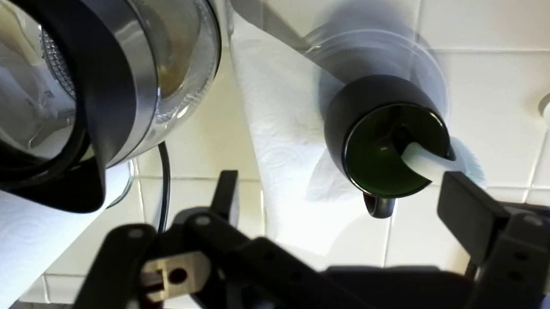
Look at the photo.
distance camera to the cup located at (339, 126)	13.1 in
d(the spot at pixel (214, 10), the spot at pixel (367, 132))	7.7 in
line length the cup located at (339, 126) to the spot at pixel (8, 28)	13.9 in
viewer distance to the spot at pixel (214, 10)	14.7 in
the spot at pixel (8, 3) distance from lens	14.5 in
